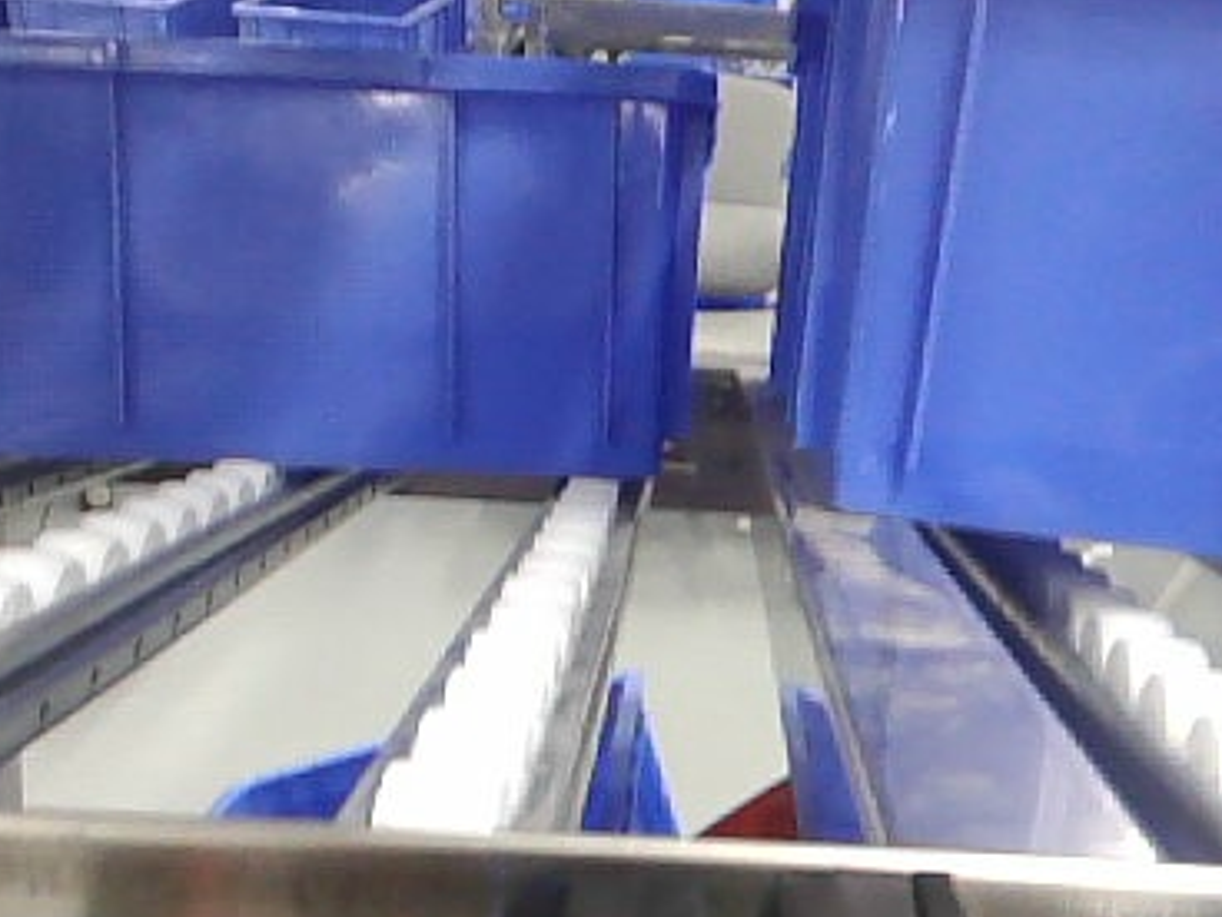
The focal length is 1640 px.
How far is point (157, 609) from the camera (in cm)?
48.7
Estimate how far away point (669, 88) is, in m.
0.69
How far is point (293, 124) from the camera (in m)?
0.66
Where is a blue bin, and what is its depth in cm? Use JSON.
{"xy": [327, 257], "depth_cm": 67.7}
